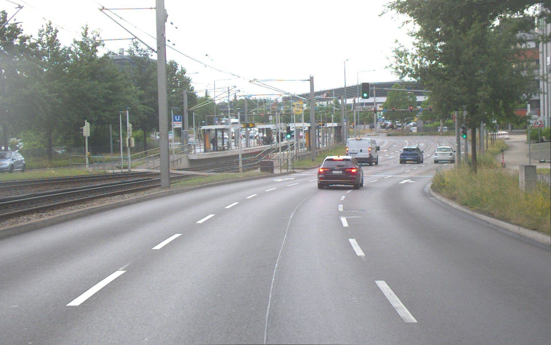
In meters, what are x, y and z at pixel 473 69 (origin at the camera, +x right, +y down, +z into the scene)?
(7.31, -3.62, 35.90)

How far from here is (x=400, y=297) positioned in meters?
10.7

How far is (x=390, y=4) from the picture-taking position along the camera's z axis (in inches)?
846

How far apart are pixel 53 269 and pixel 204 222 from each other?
8775 mm

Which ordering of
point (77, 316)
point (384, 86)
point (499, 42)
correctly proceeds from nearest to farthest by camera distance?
point (77, 316), point (499, 42), point (384, 86)

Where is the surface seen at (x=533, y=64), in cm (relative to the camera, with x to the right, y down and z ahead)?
(940, -375, 3562)

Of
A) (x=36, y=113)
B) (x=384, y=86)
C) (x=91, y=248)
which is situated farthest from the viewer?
(x=36, y=113)

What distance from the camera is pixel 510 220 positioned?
2122 cm

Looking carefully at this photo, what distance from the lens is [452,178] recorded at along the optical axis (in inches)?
1428

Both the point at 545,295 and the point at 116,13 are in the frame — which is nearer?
the point at 545,295

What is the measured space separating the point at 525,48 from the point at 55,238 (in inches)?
877

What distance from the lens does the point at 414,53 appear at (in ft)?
123

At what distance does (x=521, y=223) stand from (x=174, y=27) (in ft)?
72.1

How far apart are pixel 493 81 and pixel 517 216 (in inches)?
565

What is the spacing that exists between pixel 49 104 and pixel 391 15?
59997 mm

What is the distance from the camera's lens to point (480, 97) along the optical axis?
35.3m

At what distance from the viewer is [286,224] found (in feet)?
69.6

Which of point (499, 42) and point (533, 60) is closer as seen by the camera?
point (533, 60)

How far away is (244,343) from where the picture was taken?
8003 millimetres

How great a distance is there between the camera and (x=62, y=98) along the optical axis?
79483mm

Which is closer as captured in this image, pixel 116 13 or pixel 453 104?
pixel 453 104

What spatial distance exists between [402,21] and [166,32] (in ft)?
60.8

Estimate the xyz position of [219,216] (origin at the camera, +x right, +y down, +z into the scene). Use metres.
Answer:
(-1.29, 1.15, 23.74)
